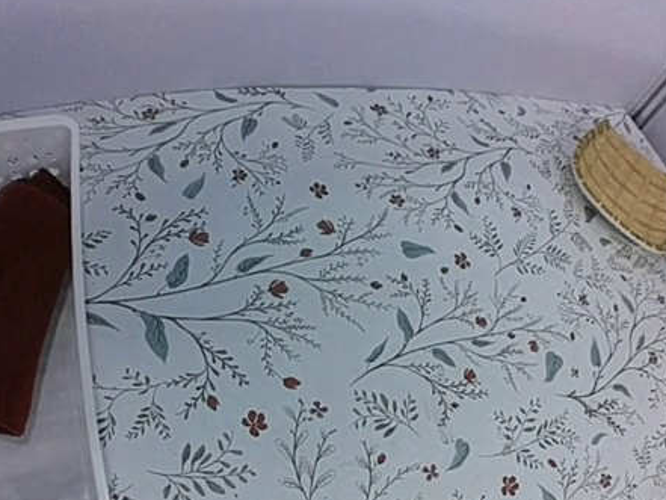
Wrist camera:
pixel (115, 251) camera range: 36.5 cm
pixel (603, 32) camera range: 58.0 cm
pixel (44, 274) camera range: 29.1 cm
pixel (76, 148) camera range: 30.7 cm
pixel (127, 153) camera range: 41.7 cm
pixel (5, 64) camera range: 36.8 cm
